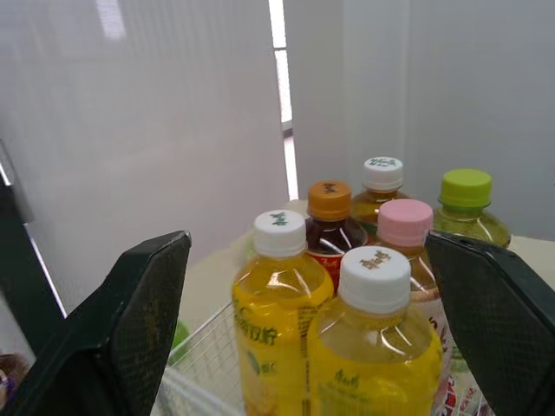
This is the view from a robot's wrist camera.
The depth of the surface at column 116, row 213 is 69.9 cm.
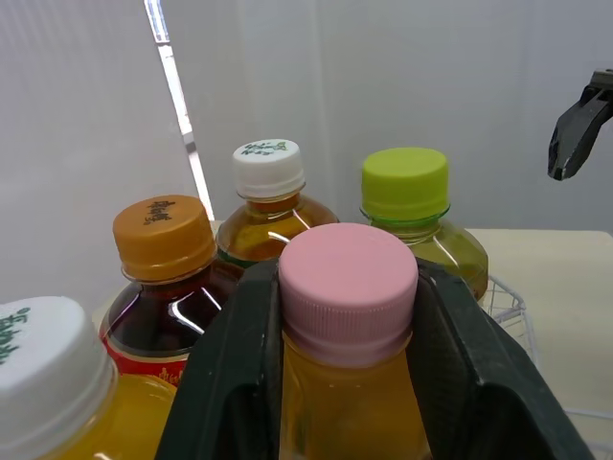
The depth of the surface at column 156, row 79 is 76.4 cm.
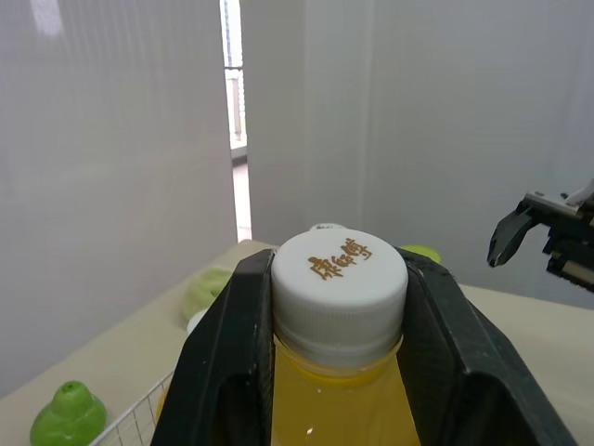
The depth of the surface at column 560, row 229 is 24.6 cm.
